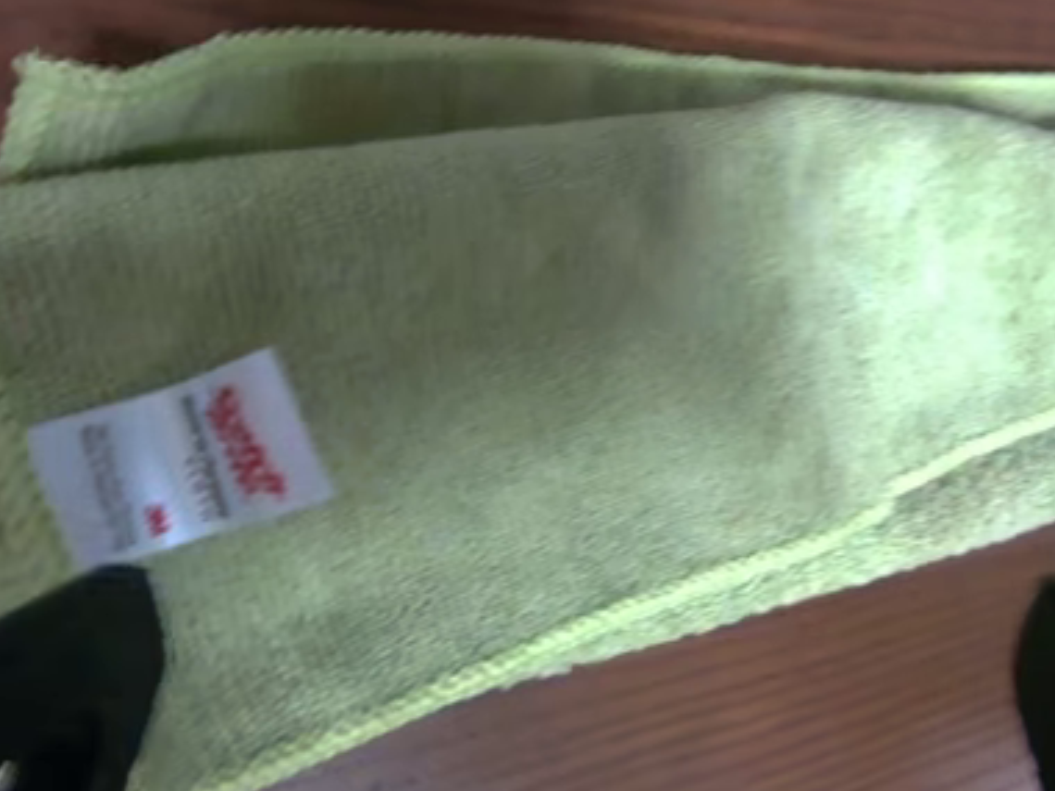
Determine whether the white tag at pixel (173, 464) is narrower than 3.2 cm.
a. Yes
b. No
a. Yes

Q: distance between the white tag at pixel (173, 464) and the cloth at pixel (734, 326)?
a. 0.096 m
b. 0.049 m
a. 0.096 m

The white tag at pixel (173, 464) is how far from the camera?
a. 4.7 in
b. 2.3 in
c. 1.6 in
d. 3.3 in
a. 4.7 in

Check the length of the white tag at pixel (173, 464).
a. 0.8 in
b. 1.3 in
b. 1.3 in

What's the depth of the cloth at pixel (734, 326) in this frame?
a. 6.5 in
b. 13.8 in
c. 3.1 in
a. 6.5 in

